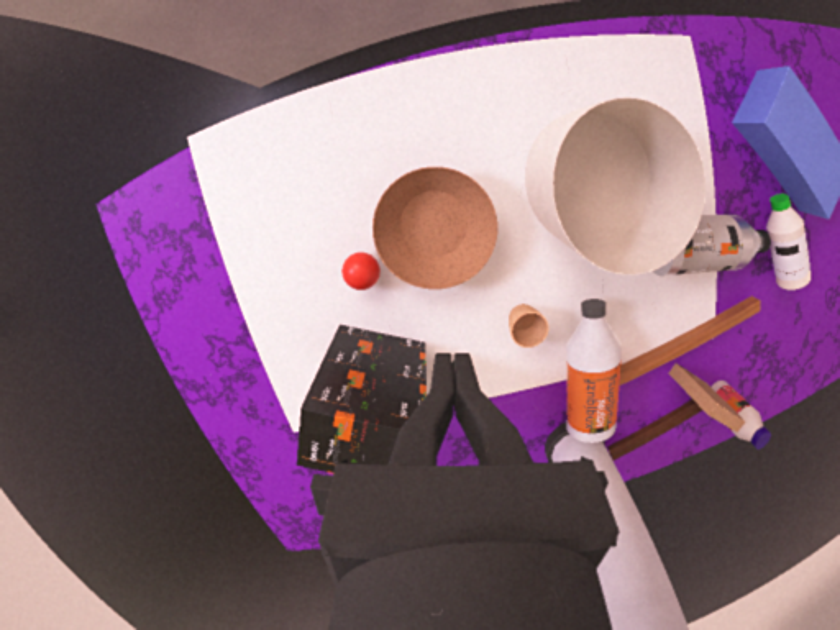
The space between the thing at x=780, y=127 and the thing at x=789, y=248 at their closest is 2.2 centimetres.
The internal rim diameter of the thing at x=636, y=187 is 16.4 centimetres.
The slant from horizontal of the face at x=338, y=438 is 0 degrees.
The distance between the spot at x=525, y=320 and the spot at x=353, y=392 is 23.3 centimetres.
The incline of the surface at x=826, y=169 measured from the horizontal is 0 degrees.
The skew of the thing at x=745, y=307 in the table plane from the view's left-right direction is 25 degrees.
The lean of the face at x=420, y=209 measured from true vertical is 90 degrees.
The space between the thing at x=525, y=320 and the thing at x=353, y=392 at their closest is 9.9 centimetres.
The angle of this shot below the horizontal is 68 degrees.
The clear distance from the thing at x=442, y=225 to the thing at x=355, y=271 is 1.3 centimetres.
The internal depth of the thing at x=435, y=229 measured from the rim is 3.5 centimetres.
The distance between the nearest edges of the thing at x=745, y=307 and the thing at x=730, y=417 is 2.4 centimetres.
